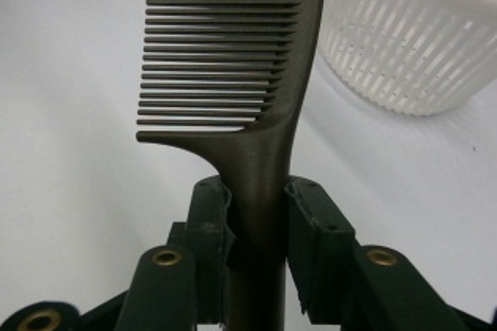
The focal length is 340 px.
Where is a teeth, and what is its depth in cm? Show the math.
Location: (218, 38)
Opposite edges: (144, 58), (284, 61)
Size in the image = sqrt((284 - 144)**2 + (61 - 58)**2) = 140 px
Real size ~ 3.8 cm
Distance = focal length * real size / size in the image = 340 * 3.8 / 140 = 9.2 cm
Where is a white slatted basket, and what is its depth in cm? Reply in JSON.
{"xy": [415, 49], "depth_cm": 19.1}
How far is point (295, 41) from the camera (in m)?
0.091
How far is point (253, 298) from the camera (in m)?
0.092
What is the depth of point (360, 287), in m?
0.066
